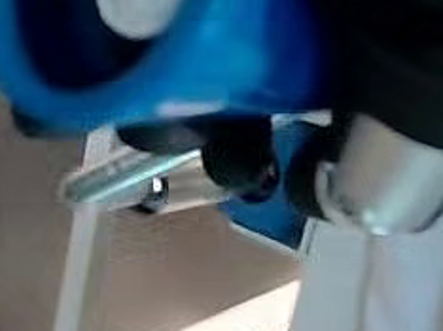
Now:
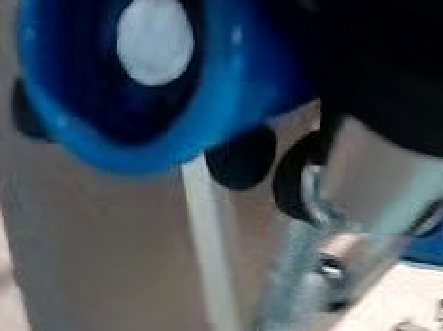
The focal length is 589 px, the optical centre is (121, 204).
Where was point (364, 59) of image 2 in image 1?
on the gripper
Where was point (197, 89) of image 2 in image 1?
on the gripper
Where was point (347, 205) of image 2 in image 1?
on the gripper
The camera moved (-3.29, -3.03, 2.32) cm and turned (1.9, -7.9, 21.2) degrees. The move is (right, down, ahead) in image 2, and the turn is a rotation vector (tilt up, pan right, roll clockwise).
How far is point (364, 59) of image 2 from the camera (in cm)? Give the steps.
Same point in image 1: it moves with the camera, so can't triangulate
Estimated depth ~ 7.4 cm
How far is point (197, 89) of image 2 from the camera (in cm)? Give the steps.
Same point in image 1: it moves with the camera, so can't triangulate
Estimated depth ~ 8.9 cm
